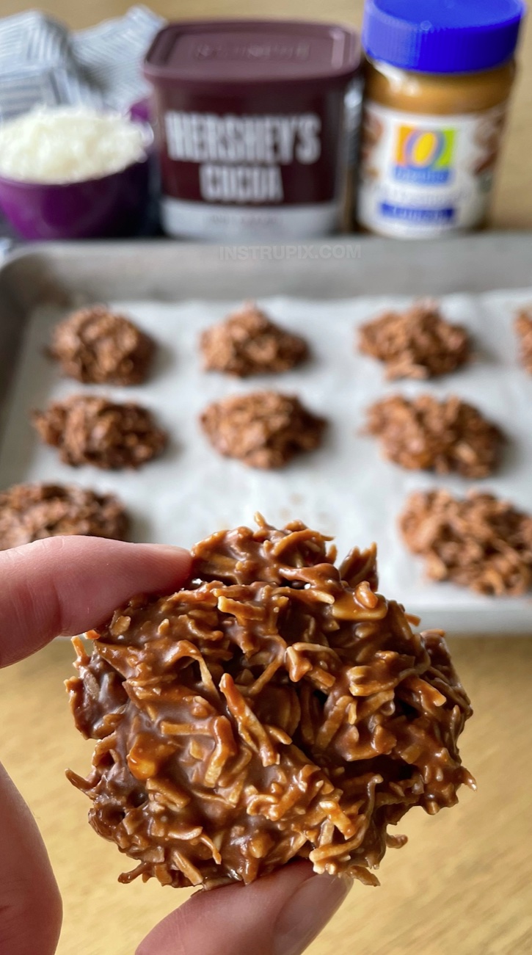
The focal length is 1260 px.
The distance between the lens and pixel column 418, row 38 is 59.3 cm.
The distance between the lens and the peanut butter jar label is 62.9 cm.
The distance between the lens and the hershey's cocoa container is 63.3 cm.
